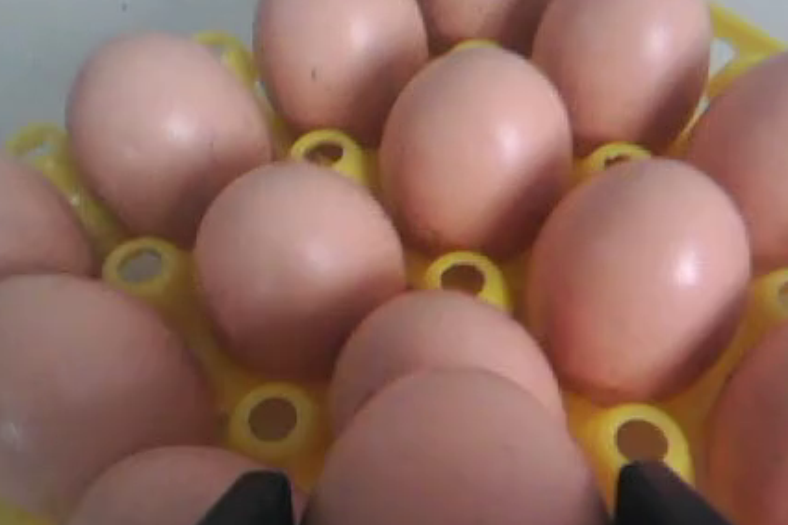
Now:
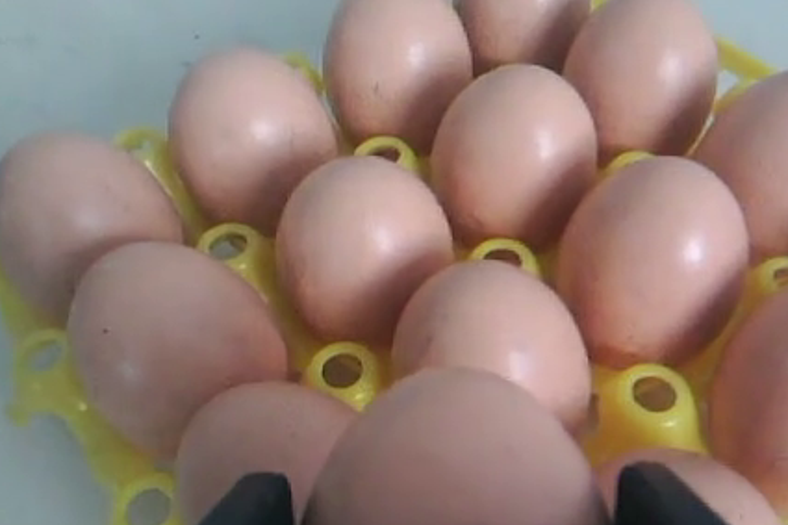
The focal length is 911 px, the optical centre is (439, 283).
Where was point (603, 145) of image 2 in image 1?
[579, 136]
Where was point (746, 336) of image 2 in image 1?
[750, 374]
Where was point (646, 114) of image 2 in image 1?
[628, 99]
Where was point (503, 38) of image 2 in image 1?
[463, 9]
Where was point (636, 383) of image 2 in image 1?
[620, 428]
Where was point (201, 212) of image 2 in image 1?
[111, 222]
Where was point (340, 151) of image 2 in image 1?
[273, 148]
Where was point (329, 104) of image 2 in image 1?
[262, 91]
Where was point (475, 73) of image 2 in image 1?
[431, 52]
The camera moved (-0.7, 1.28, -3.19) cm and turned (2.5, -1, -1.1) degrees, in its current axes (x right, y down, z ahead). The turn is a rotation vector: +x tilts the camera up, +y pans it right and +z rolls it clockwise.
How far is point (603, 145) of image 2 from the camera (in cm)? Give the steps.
In image 1: (579, 136)
Lens distortion: small
Without the rotation = (579, 136) rotated by (-2.5, 1, 1.1) degrees = (597, 179)
Parallax in y = 179 − 145 = 34 px
Pixels from centre = 179 − 283 = -104 px
Depth = (focal length × move down − pixels from centre × move ahead) ÷ parallax = (911 × 1.28 − (-104) × (-3.19)) ÷ 34 = (1166.08 − 331.76) ÷ 34 = 834.32 ÷ 34 = 24.5 cm
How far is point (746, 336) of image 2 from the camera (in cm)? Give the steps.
In image 1: (750, 374)
Lens distortion: small
Without the rotation = (750, 374) rotated by (-2.5, 1, 1.1) degrees = (767, 421)
Parallax in y = 421 − 336 = 85 px
Pixels from centre = 421 − 283 = 138 px
Depth = (focal length × move down − pixels from centre × move ahead) ÷ parallax = (911 × 1.28 − 138 × (-3.19)) ÷ 85 = (1166.08 − (-440.22)) ÷ 85 = 1606.3 ÷ 85 = 18.9 cm
